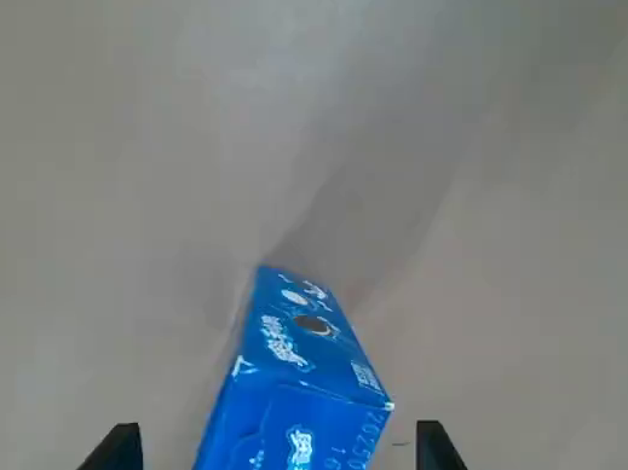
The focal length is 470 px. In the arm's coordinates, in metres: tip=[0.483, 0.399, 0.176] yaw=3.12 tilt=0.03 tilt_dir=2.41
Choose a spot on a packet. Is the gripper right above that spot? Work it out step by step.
Packet: pixel (295, 413)
Spot straight below the gripper: (283, 424)
Offset right in the image ≈ 0.005 m
Offset up in the image ≈ 0.008 m
Image right, in the arm's axes = (cos(yaw), sin(yaw)) = (cos(3.12), sin(3.12)) = (-1.000, 0.022)
Image up, in the arm's axes = (-sin(yaw), cos(yaw)) = (-0.022, -1.000)
Move = offset right × image right + offset up × image up = 0.005 × (-1.000, 0.022) + 0.008 × (-0.022, -1.000) = (-0.005, -0.008) m
Goal = tip + move = (0.483, 0.399) + (-0.005, -0.008) = (0.478, 0.391) m
Length of the move = √((-0.005)² + (-0.008)²) = 0.009 m
Lined up (within 0.02 m)? 0.009 < 0.02, so yes
